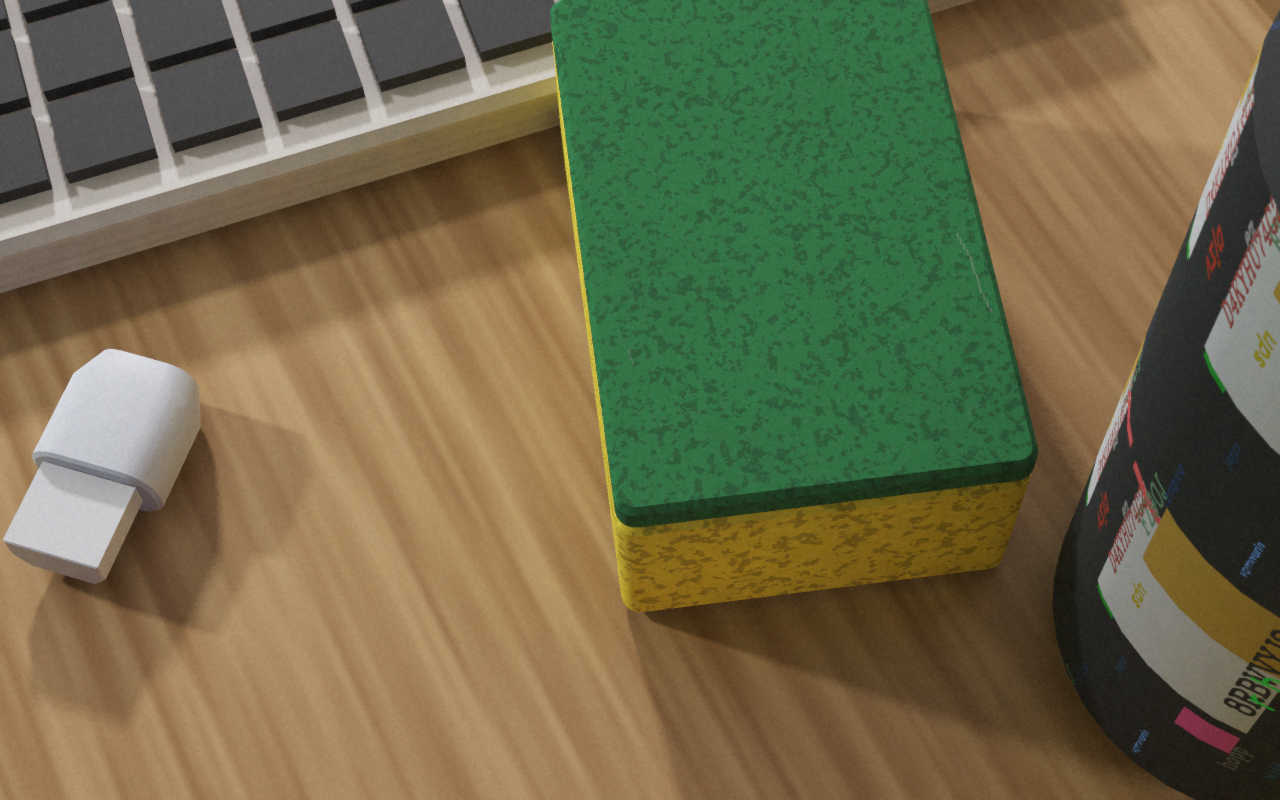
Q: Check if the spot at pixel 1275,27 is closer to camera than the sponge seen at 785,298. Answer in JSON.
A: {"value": true}
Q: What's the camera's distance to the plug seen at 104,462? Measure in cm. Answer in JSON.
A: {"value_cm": 32.3}
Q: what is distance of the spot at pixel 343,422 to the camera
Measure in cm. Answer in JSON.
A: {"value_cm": 34.1}
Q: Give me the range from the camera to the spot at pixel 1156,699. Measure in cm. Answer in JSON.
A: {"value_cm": 28.3}
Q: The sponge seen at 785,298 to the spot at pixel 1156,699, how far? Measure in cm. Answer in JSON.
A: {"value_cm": 8.0}
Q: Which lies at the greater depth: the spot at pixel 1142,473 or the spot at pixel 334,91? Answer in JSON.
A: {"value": "spot at pixel 334,91"}
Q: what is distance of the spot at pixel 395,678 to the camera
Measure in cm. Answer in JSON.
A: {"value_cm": 31.9}
